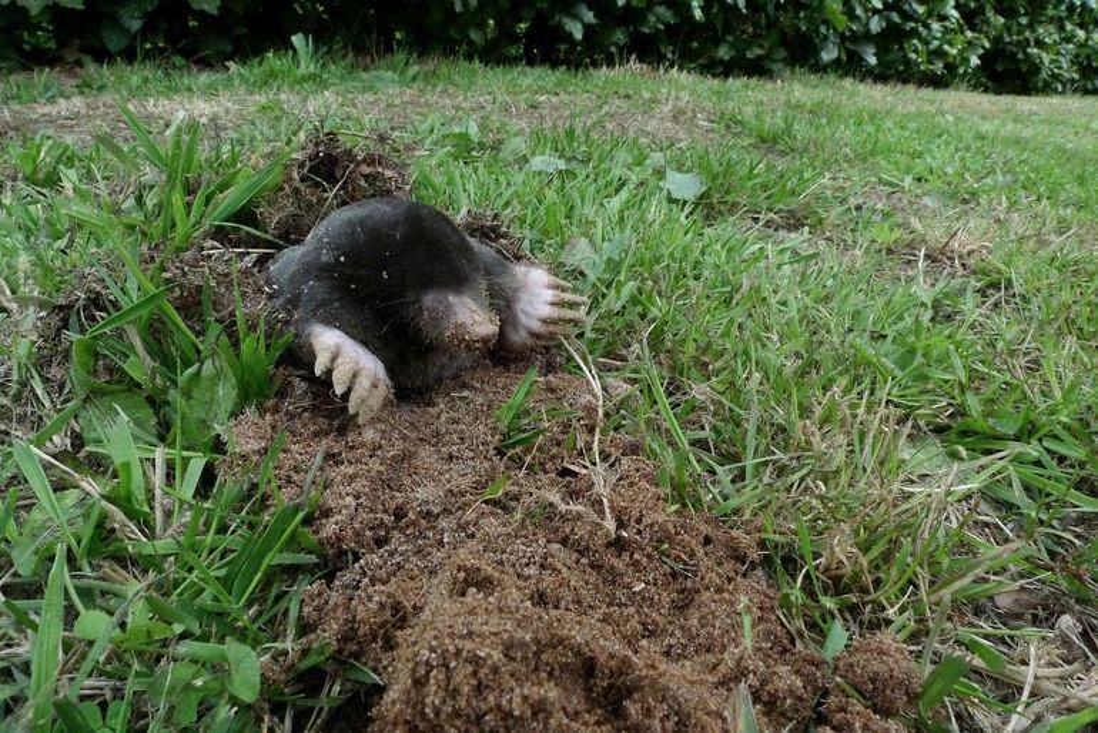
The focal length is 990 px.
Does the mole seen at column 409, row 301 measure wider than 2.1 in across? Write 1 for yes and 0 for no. 1
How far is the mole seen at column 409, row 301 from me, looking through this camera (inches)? From the lens, the mole seen at column 409, row 301 is about 14.2 in away.
